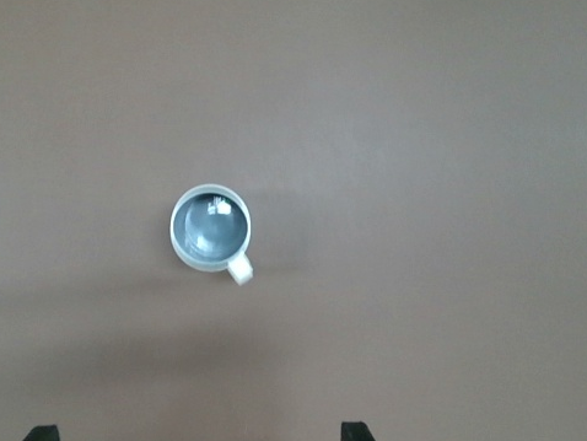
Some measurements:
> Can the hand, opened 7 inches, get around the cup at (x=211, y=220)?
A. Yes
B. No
A
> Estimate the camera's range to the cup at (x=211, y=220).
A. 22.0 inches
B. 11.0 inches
A
